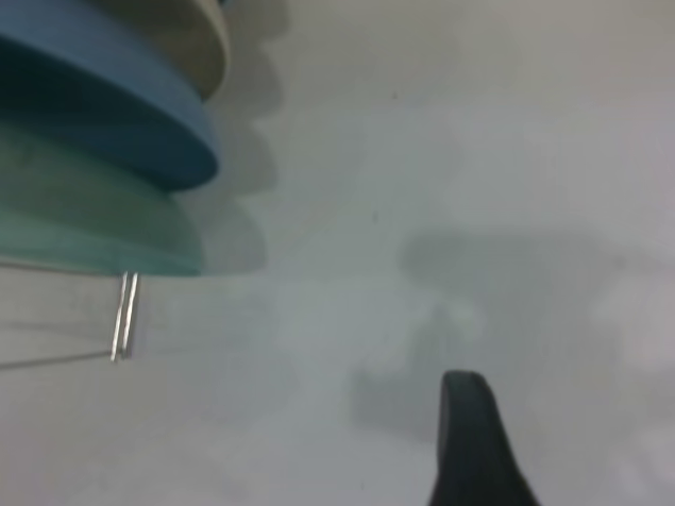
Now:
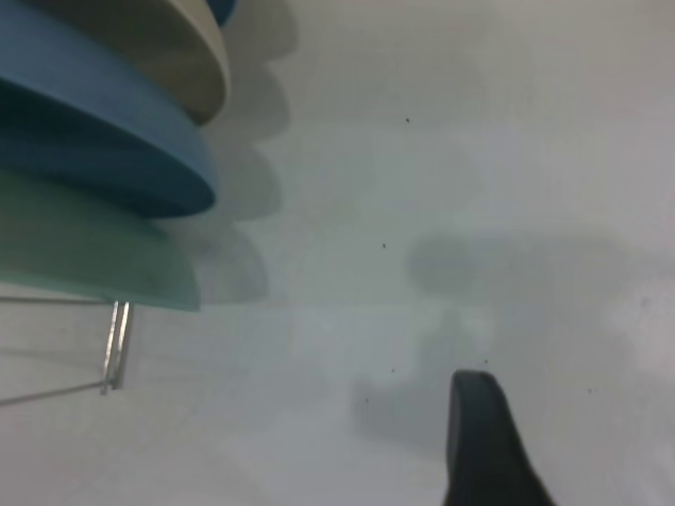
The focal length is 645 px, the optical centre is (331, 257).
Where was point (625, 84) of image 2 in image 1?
[602, 58]
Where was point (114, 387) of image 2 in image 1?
[123, 356]
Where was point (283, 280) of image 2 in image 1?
[282, 250]
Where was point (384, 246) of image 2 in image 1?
[377, 216]
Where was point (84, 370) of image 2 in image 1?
[95, 340]
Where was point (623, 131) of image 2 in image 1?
[601, 102]
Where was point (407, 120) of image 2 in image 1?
[397, 96]
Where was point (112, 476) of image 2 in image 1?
[124, 440]
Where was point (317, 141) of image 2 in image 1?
[311, 118]
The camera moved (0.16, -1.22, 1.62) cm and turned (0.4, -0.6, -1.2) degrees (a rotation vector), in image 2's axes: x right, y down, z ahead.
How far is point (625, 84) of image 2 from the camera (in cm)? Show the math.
Same point in image 1: (602, 58)
Lens distortion: small
Without the rotation = (602, 58) rotated by (-0.4, 0.6, 1.2) degrees = (613, 68)
Parallax in y = 68 − 84 = -16 px
Pixels from centre = 68 − 257 = -189 px
Depth = (focal length × move down − pixels from centre × move ahead) / parallax = (645 × (-1.22) − (-189) × 1.62) / (-16) = (-786.9 − (-306.18)) / (-16) = -480.72 / (-16) = 30.0 cm
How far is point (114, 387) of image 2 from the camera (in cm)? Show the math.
Same point in image 1: (123, 356)
Lens distortion: small
Without the rotation = (123, 356) rotated by (-0.4, 0.6, 1.2) degrees = (128, 356)
Parallax in y = 356 − 387 = -31 px
Pixels from centre = 356 − 257 = 99 px
Depth = (focal length × move down − pixels from centre × move ahead) / parallax = (645 × (-1.22) − 99 × 1.62) / (-31) = (-786.9 − 160.38) / (-31) = -947.28 / (-31) = 30.6 cm
